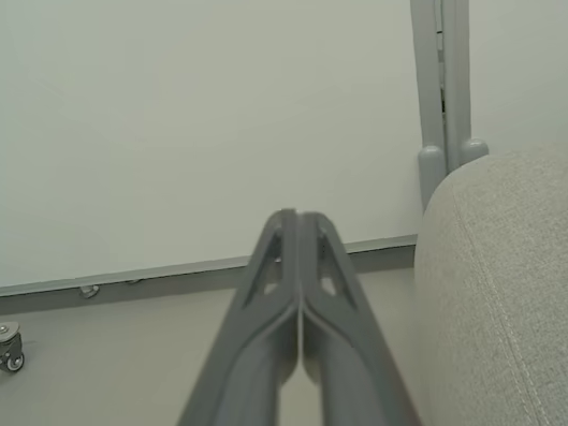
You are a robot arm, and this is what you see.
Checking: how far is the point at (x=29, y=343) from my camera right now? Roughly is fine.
About 0.97 m from the camera.
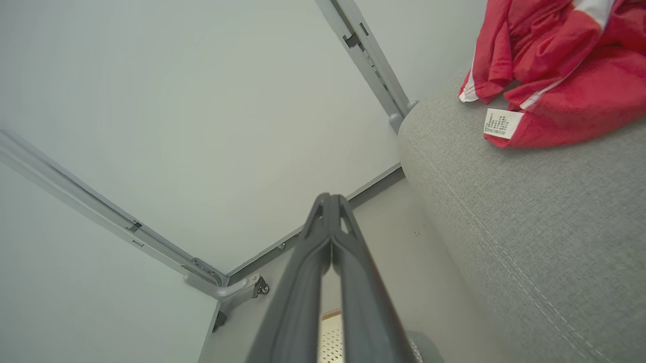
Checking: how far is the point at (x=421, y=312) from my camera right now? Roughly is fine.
About 0.54 m from the camera.
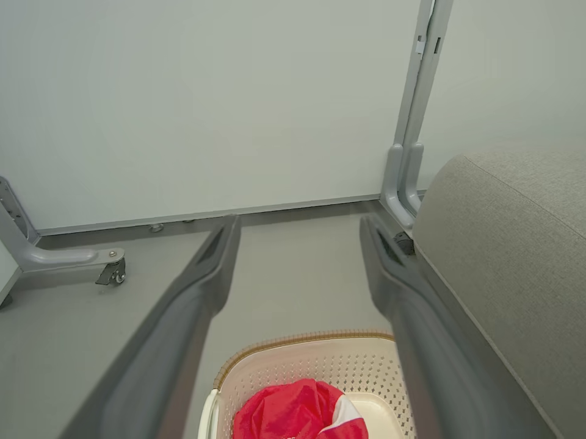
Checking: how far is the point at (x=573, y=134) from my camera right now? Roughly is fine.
About 0.93 m from the camera.
